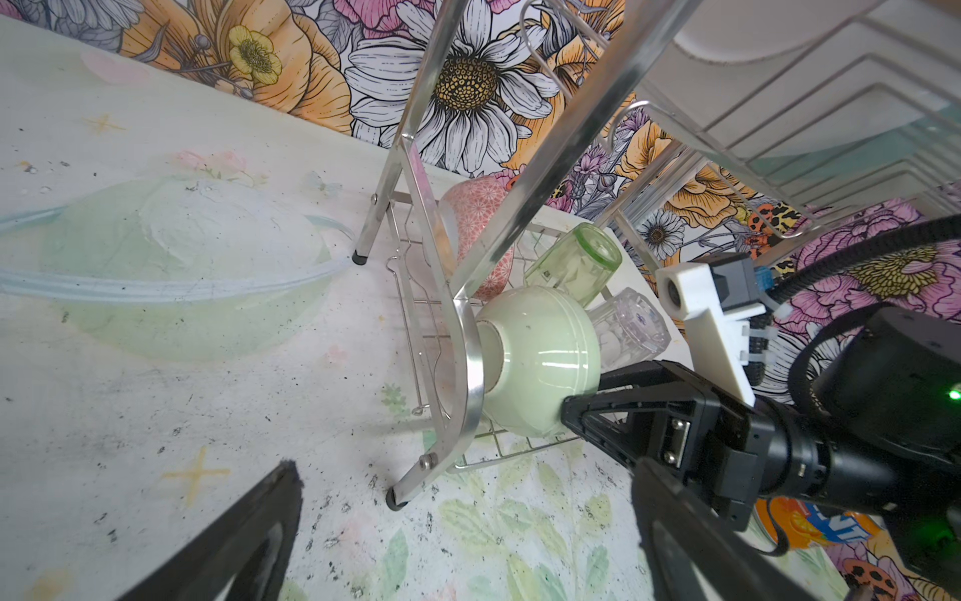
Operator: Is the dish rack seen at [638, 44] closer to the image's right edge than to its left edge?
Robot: yes
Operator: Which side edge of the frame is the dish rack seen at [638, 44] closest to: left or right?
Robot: right
